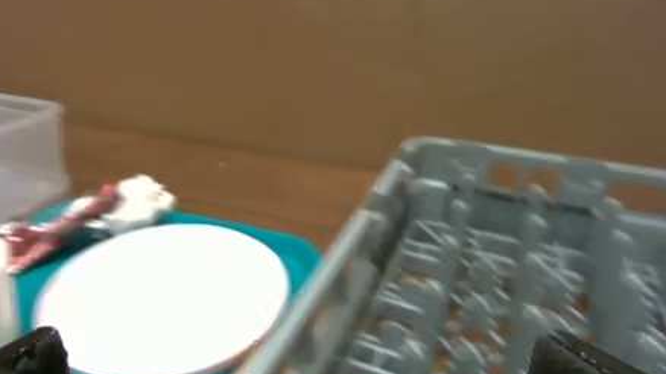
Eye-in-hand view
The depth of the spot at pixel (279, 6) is 62.0 centimetres.
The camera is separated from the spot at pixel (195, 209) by 55.3 centimetres.
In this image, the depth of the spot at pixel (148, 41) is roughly 71.0 centimetres.
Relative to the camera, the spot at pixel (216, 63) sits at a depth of 68.4 centimetres.
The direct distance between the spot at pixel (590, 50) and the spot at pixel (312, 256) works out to 36.3 centimetres.
